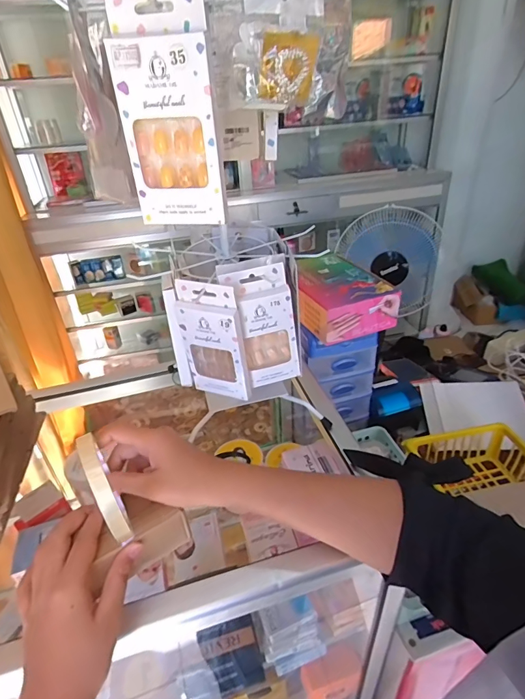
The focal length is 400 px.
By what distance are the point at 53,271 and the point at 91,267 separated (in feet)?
0.985

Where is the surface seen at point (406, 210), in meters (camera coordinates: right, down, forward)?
(0.489, -0.474, 1.368)

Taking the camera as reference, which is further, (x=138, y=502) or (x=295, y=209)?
(x=295, y=209)

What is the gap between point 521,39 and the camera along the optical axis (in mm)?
2069

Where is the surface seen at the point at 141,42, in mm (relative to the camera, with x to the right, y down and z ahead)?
(-77, -196, 257)

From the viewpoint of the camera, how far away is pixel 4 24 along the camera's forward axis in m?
1.461

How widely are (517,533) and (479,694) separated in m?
0.120

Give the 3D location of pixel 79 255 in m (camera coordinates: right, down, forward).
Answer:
(-0.891, -0.459, 1.958)

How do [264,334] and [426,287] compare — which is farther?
[426,287]

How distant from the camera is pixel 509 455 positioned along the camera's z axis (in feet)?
2.506

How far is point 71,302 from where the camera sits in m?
2.056

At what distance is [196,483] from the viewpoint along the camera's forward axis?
0.372m

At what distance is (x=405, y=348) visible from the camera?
6.329ft

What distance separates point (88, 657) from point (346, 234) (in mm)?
1471

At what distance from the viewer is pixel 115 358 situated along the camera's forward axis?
80.89 inches

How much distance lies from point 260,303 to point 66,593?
297 mm

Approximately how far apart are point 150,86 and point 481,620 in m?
0.449

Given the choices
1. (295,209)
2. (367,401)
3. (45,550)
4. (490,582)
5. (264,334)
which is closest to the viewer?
(490,582)

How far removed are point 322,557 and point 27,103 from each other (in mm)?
2015

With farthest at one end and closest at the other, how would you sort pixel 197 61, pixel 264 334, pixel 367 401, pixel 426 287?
pixel 426 287 > pixel 367 401 > pixel 264 334 > pixel 197 61

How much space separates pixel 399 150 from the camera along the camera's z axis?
224.5 cm

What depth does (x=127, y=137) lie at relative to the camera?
29.2cm

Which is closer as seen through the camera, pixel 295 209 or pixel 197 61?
pixel 197 61
